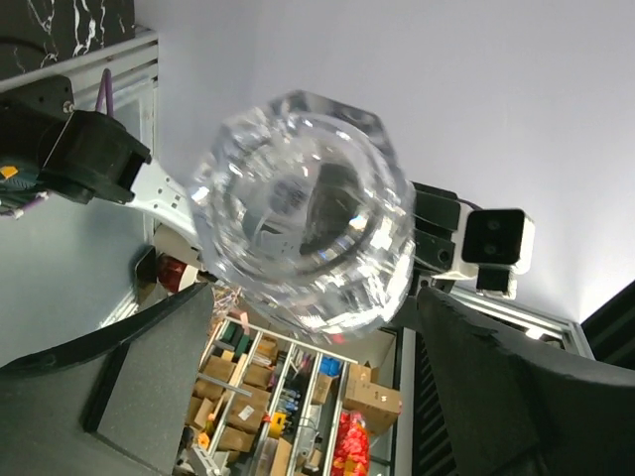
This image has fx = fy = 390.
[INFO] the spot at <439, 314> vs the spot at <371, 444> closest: spot at <439, 314>
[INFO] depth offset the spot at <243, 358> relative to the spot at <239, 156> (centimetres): 377.8
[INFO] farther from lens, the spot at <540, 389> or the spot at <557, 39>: spot at <557, 39>
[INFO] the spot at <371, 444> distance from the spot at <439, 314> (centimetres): 432.4
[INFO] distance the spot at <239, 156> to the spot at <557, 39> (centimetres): 57.3
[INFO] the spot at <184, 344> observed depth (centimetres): 11.8
